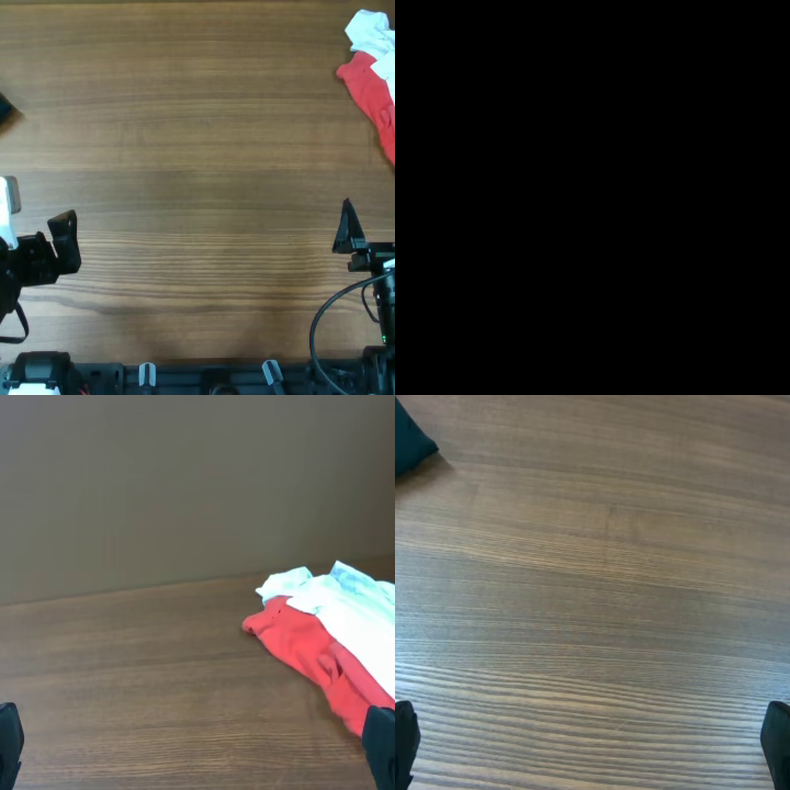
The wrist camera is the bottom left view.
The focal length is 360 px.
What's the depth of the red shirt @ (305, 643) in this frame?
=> 39.7 centimetres.
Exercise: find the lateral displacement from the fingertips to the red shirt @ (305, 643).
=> Right 11.5 centimetres.
